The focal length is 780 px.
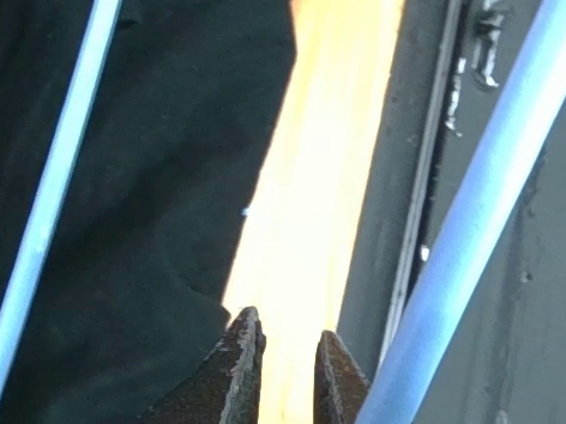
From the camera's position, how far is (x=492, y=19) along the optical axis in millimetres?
433

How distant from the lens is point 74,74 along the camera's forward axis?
282 mm

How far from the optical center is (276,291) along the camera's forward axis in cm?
36.7

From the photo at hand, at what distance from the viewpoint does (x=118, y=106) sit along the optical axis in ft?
1.04

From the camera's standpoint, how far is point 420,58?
1.375 ft

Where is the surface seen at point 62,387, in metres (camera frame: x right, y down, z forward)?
(-0.083, 0.066, 0.289)

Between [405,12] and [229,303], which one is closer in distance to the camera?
[229,303]

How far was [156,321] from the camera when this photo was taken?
0.30 meters

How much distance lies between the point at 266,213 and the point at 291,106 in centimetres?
5.5

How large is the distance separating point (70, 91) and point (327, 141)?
14.5 centimetres

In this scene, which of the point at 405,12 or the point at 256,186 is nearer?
the point at 256,186

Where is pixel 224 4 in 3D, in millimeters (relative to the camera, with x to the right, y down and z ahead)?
(-25, -88, 337)

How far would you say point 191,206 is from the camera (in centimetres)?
31.8

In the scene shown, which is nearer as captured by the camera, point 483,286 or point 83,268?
point 83,268

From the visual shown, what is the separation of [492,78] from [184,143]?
0.632 ft

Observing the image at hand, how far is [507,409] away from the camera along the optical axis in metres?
0.41

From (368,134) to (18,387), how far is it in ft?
0.68
